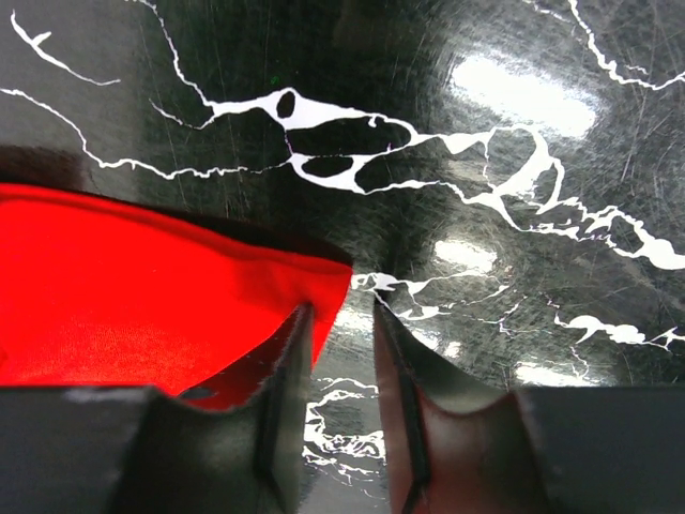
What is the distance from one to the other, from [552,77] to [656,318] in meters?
0.095

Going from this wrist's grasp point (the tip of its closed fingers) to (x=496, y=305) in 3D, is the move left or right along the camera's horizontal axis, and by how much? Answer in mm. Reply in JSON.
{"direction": "right", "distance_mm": 54}

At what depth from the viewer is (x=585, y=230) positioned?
12.7cm

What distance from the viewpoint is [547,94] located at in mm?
106

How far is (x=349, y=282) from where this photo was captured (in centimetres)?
14.3

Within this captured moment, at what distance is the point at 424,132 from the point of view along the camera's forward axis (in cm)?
11.3

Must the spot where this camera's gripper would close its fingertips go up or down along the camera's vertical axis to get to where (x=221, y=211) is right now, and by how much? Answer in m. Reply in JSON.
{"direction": "up", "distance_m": 0.035}

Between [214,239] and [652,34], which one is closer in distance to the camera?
[652,34]

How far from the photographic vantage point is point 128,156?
12.3cm

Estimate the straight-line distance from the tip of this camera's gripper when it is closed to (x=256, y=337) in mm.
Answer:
35

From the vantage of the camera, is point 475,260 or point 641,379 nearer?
point 475,260

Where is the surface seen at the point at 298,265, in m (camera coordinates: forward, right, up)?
(0.139, -0.016, -0.001)

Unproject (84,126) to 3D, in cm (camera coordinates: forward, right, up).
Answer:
(11.9, -7.6, 3.9)

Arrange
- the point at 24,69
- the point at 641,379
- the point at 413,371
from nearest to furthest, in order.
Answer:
1. the point at 413,371
2. the point at 24,69
3. the point at 641,379

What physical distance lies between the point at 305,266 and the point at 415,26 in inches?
3.01

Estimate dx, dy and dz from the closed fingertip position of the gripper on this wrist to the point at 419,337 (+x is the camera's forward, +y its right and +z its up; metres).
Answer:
(0.007, 0.029, -0.009)

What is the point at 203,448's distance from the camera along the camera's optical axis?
0.047m

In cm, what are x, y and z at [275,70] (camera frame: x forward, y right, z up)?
(10.7, -1.8, 4.9)

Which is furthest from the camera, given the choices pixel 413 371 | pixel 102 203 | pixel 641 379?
pixel 641 379

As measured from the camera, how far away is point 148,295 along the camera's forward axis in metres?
0.150

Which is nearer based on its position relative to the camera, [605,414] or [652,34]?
[605,414]

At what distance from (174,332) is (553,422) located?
0.500 feet

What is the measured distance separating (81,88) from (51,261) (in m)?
0.064

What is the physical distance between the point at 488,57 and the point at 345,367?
119 millimetres

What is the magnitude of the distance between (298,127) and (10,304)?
0.131 m

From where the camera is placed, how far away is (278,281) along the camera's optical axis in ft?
0.465

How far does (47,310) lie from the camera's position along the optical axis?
0.513 feet
